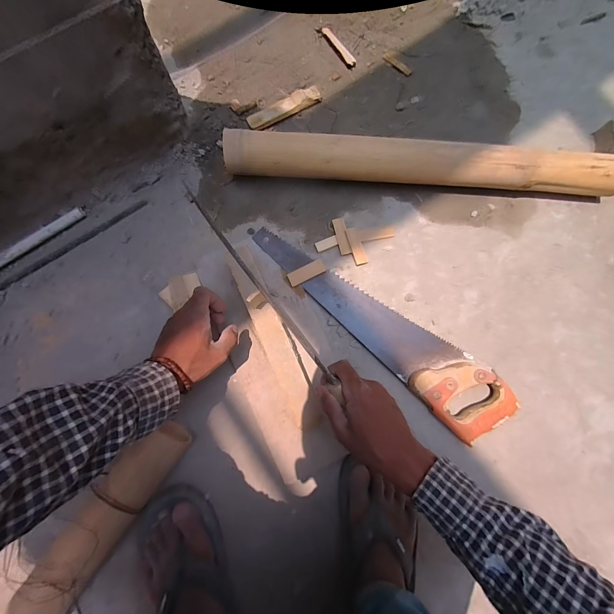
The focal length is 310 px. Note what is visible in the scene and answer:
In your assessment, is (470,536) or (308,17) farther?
(308,17)

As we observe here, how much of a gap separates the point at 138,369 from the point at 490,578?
1.261 ft

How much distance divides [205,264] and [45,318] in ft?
0.90

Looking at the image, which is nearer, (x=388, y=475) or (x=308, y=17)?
(x=388, y=475)

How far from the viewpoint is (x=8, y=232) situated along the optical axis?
1.697 ft

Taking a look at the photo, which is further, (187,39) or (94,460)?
(187,39)

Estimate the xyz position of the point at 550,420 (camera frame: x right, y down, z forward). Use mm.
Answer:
(398, 185, 507)

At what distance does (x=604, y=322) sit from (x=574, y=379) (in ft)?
0.43

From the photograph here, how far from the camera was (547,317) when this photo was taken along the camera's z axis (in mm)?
547

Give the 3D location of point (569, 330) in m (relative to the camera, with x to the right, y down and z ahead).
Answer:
(0.466, 0.042, 0.550)

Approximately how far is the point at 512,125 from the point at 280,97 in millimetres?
451

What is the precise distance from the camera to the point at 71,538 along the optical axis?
39.4 cm

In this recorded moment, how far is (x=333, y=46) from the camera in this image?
601 mm

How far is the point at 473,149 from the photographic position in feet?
1.66

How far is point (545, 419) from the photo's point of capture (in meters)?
0.51

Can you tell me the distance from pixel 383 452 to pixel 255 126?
1.857 ft

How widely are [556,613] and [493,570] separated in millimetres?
44

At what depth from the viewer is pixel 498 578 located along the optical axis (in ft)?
0.88

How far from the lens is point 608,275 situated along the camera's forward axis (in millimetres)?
575

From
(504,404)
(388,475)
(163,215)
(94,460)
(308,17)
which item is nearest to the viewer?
(94,460)

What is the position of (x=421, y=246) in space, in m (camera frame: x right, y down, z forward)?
(0.203, -0.107, 0.548)

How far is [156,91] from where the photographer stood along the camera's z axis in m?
0.44

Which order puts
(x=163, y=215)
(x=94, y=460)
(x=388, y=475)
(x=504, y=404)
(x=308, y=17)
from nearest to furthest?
(x=94, y=460), (x=388, y=475), (x=504, y=404), (x=163, y=215), (x=308, y=17)
